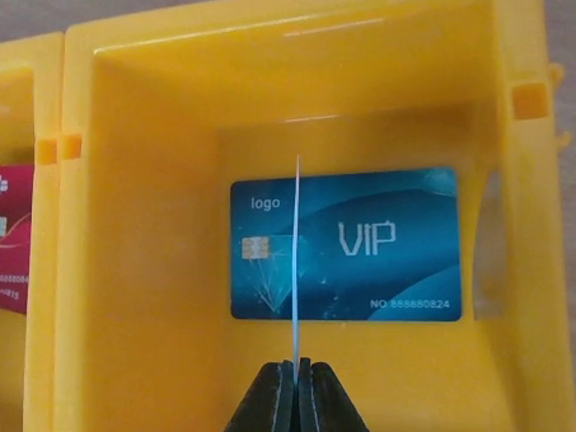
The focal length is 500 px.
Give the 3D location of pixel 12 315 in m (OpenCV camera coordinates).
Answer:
(-0.125, 0.045, 0.226)

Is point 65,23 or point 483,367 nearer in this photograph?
point 483,367

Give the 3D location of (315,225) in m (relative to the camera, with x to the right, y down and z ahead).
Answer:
(0.010, 0.004, 0.186)

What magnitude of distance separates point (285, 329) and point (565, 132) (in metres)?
0.120

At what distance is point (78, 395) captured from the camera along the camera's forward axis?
12.4cm

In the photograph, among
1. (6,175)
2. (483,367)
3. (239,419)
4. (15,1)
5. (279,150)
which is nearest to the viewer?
(239,419)

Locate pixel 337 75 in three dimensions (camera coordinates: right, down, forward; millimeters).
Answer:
(15, -41, 146)

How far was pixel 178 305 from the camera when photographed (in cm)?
16.6

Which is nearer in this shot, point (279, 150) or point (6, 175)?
point (279, 150)

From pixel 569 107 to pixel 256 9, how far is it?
0.115m

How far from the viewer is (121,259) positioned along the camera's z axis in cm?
14.0

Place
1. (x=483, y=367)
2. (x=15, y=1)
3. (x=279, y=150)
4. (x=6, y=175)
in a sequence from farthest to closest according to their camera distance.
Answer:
(x=15, y=1) → (x=6, y=175) → (x=279, y=150) → (x=483, y=367)

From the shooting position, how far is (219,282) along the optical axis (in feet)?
0.633

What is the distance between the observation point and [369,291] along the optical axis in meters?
0.179

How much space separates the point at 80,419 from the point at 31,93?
0.098m

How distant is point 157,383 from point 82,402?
3.1cm

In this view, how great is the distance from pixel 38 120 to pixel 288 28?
0.239ft

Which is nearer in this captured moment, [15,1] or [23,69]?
[23,69]

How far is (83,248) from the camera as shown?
0.419ft

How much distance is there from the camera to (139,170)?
149 mm

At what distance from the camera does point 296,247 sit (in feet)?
0.609

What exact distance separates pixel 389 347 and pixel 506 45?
0.367 feet

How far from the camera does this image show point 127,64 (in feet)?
0.450
